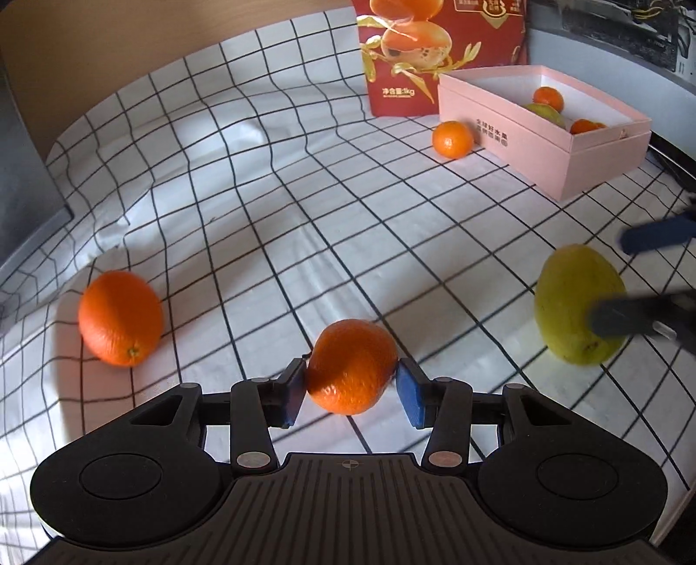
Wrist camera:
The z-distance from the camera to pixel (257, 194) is 32.4 cm.
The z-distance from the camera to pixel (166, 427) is 6.5 cm.
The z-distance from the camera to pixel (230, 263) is 26.3 cm.
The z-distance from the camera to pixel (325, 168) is 33.0 cm.
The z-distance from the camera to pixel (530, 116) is 22.4 cm.
